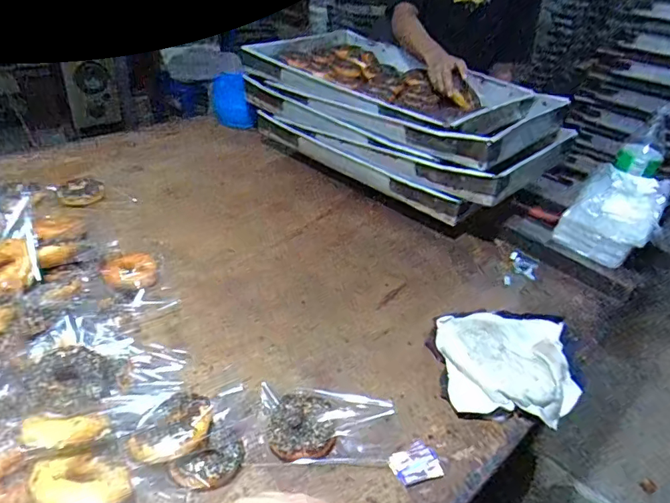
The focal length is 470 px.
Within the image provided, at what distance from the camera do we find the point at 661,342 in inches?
77.59

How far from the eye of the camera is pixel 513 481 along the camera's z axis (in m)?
1.293

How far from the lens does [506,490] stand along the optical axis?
50.08 inches

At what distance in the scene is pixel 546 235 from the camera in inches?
37.44

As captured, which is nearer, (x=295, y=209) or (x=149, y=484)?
(x=149, y=484)

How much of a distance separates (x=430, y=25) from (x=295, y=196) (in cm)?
76.9

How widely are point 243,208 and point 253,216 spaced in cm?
4.1

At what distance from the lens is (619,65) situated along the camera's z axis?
7.522 feet

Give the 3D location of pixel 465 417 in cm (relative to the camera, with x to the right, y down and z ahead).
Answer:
(18.0, 23.0, 65.3)

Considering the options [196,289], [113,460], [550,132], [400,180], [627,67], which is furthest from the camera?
[627,67]

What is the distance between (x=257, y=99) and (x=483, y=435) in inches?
38.21

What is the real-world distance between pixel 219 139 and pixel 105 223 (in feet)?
1.451

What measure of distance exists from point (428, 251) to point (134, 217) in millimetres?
608

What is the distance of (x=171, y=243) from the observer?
3.029 feet

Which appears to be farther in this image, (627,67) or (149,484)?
(627,67)

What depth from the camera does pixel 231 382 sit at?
2.194 feet

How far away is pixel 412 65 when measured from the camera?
1.303 meters

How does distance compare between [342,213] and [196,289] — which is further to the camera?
[342,213]

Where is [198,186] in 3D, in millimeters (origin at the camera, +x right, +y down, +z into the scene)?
(-315, -151, 1093)

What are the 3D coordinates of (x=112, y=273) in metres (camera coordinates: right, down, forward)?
(-0.367, 0.037, 0.777)

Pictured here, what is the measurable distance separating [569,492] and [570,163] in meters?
1.654

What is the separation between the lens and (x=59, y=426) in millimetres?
508

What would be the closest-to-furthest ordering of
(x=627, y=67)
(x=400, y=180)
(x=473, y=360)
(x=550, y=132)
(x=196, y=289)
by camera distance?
1. (x=473, y=360)
2. (x=196, y=289)
3. (x=400, y=180)
4. (x=550, y=132)
5. (x=627, y=67)
